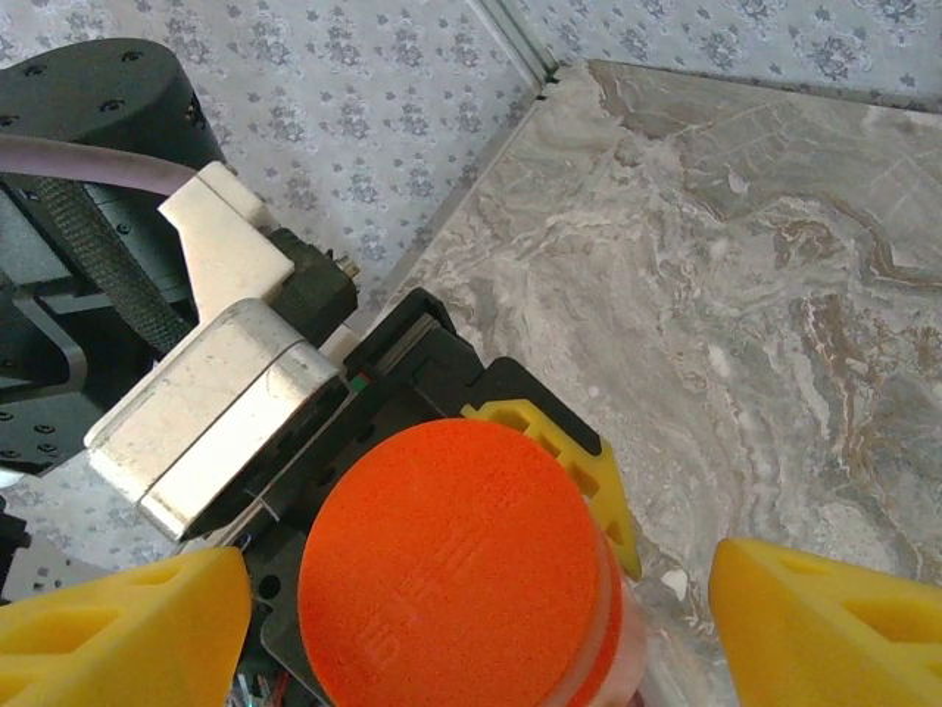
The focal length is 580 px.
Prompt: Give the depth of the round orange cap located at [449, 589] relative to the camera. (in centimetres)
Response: 9

